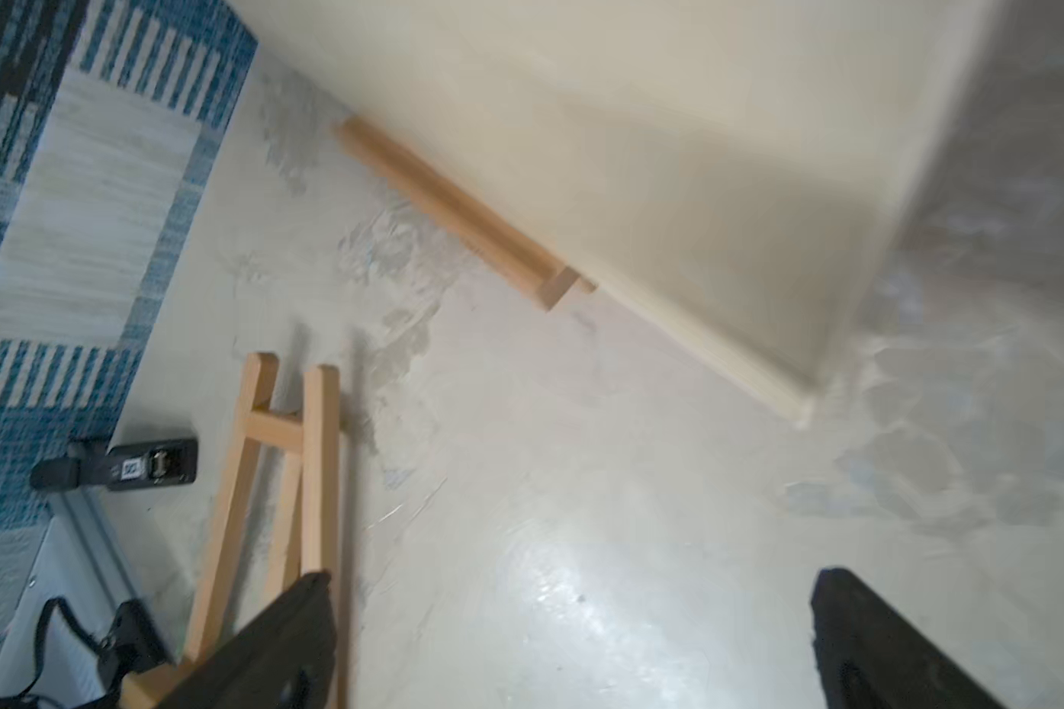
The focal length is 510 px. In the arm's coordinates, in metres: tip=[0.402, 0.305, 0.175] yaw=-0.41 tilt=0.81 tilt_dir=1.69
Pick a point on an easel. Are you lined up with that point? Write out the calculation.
Easel: at (309, 486)
Going straight down, the gripper lands at: (738, 509)
Error right in the picture ≈ -0.258 m
Error up in the picture ≈ -0.002 m
Picture right, in the arm's axes = (cos(yaw), sin(yaw)) = (cos(-0.41), sin(-0.41)) = (0.917, -0.399)
Picture up, in the arm's axes = (-sin(yaw), cos(yaw)) = (0.399, 0.917)
Move = error right · picture right + error up · picture up = -0.258 · (0.917, -0.399) + (-0.002) · (0.399, 0.917) = (-0.237, 0.101) m
Goal = tip + move = (0.402, 0.305) + (-0.237, 0.101) = (0.165, 0.406) m
Distance to move = √((-0.237)² + 0.101²) = 0.258 m
Lined up (within 0.02 m)? 0.258 ≥ 0.02, so no
